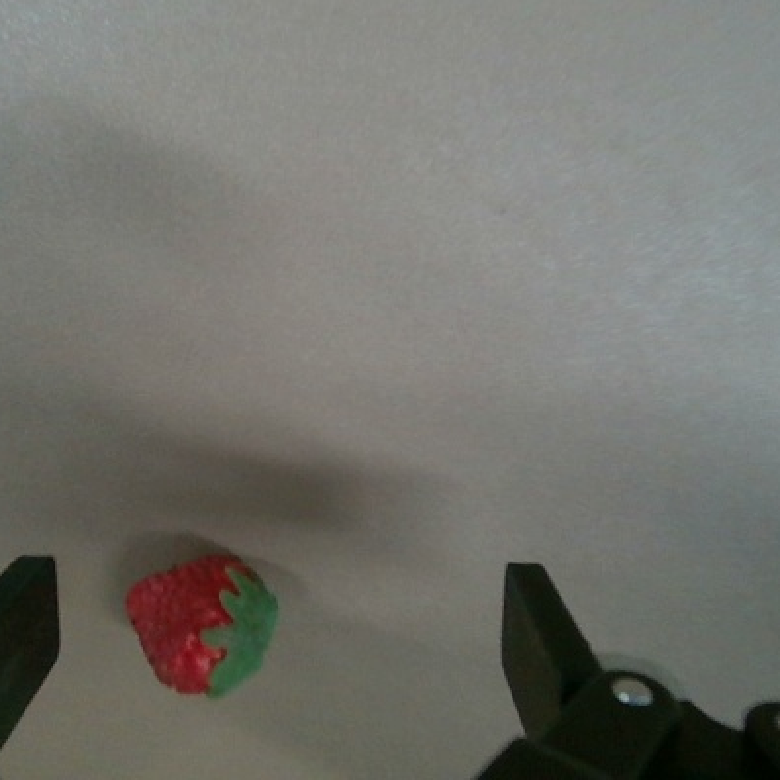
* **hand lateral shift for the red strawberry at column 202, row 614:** 2 centimetres left
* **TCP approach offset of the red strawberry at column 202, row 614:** 1 centimetre
